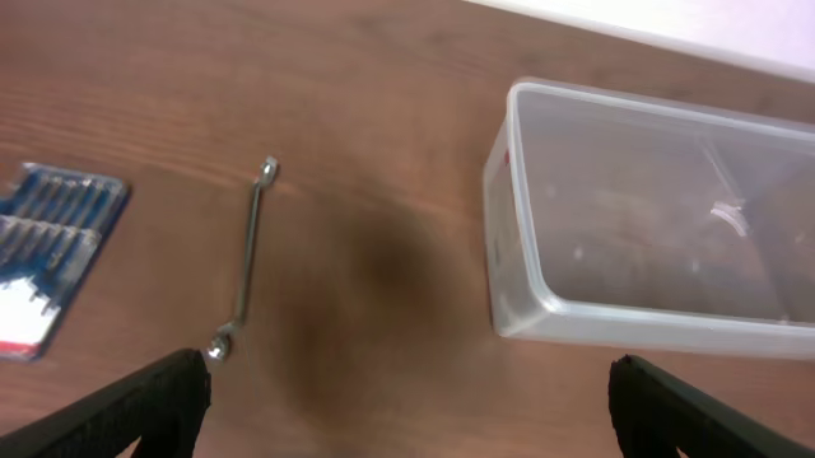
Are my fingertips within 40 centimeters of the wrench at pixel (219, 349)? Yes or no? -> yes
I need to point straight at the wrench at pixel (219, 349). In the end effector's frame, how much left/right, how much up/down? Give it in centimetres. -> The sideways and vertical offset from the gripper's axis to the wrench at pixel (219, 349) is 12.6 centimeters to the left and 11.8 centimeters down.
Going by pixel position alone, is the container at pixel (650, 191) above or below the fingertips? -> In the photo, the container at pixel (650, 191) is above the fingertips.
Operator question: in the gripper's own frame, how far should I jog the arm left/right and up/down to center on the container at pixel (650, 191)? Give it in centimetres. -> Go 24.3 centimeters to the right and 7.7 centimeters down.
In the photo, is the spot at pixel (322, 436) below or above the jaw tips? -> In the photo, the spot at pixel (322, 436) is below the jaw tips.
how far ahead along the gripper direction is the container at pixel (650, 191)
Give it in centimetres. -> 32.3 centimeters along the approach axis.
